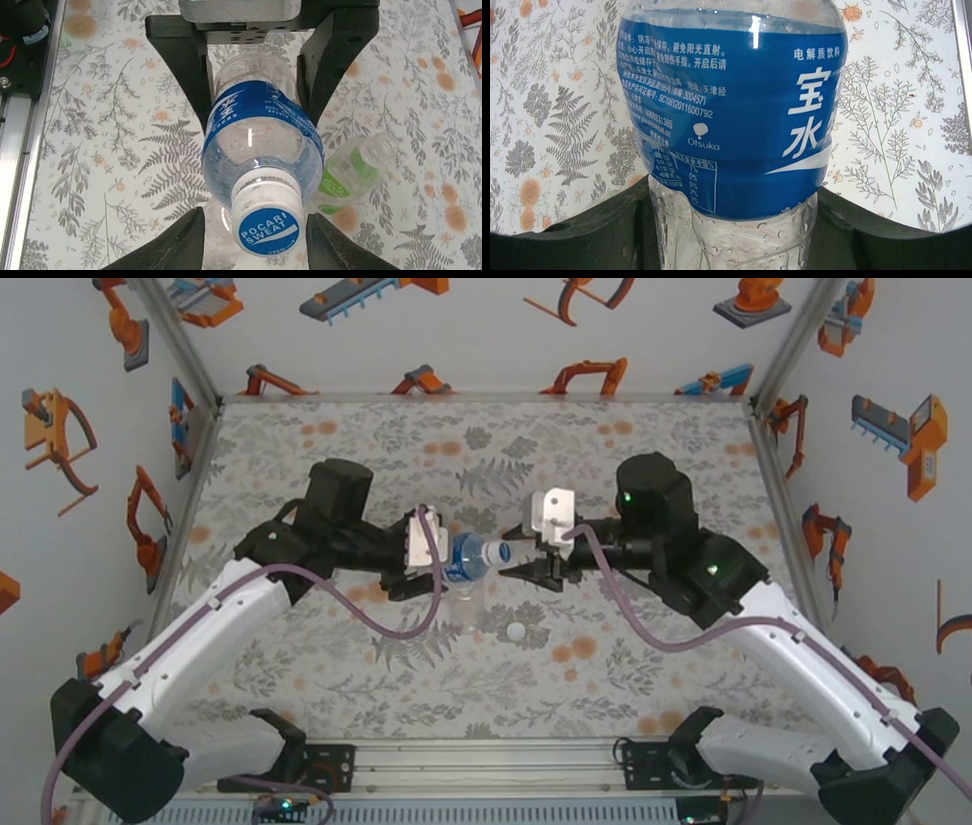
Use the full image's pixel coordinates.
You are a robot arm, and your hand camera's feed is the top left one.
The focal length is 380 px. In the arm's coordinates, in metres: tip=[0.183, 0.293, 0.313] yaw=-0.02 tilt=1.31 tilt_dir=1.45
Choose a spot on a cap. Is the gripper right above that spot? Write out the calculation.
Cap: pixel (265, 227)
Where the gripper would land: (255, 221)
Offset right in the image ≈ 0.005 m
Offset up in the image ≈ -0.002 m
Image right, in the arm's axes = (cos(yaw), sin(yaw)) = (cos(-0.02), sin(-0.02)) = (1.000, -0.020)
Image up, in the arm's axes = (-sin(yaw), cos(yaw)) = (0.020, 1.000)
Move = offset right × image right + offset up × image up = 0.005 × (1.000, -0.020) + (-0.002) × (0.020, 1.000) = (0.005, -0.002) m
Target = tip + move = (0.183, 0.293) + (0.005, -0.002) = (0.188, 0.291) m
Length of the move = √(0.005² + (-0.002)²) = 0.005 m
Lined up (within 0.02 m)? 0.005 < 0.02, so yes
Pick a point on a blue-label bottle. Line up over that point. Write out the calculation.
Blue-label bottle: pixel (259, 135)
Where the gripper would land: (255, 221)
Offset right in the image ≈ 0.005 m
Offset up in the image ≈ 0.044 m
Image right, in the arm's axes = (cos(yaw), sin(yaw)) = (cos(-0.02), sin(-0.02)) = (1.000, -0.020)
Image up, in the arm's axes = (-sin(yaw), cos(yaw)) = (0.020, 1.000)
Move = offset right × image right + offset up × image up = 0.005 × (1.000, -0.020) + 0.044 × (0.020, 1.000) = (0.006, 0.044) m
Target = tip + move = (0.183, 0.293) + (0.006, 0.044) = (0.189, 0.337) m
Length of the move = √(0.006² + 0.044²) = 0.044 m
Lined up before moving (within 0.02 m)? 0.044 ≥ 0.02, so no
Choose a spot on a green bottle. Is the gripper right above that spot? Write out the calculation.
Green bottle: pixel (354, 172)
Where the gripper would land: (255, 221)
Offset right in the image ≈ 0.169 m
Offset up in the image ≈ 0.121 m
Image right, in the arm's axes = (cos(yaw), sin(yaw)) = (cos(-0.02), sin(-0.02)) = (1.000, -0.020)
Image up, in the arm's axes = (-sin(yaw), cos(yaw)) = (0.020, 1.000)
Move = offset right × image right + offset up × image up = 0.169 × (1.000, -0.020) + 0.121 × (0.020, 1.000) = (0.171, 0.118) m
Target = tip + move = (0.183, 0.293) + (0.171, 0.118) = (0.354, 0.411) m
Length of the move = √(0.171² + 0.118²) = 0.208 m
Lined up (within 0.02 m)? 0.208 ≥ 0.02, so no
